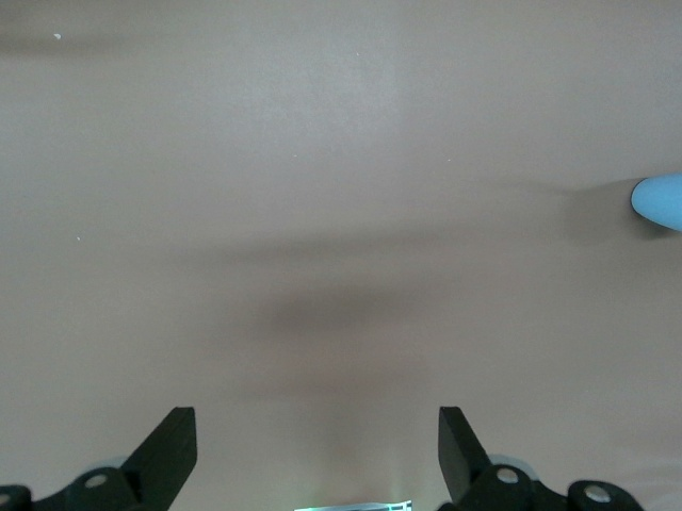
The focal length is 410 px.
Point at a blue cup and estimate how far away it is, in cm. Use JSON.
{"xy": [661, 200], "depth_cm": 51.9}
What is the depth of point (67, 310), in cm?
58.0
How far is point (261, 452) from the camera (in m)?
0.66
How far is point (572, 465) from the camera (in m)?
0.70
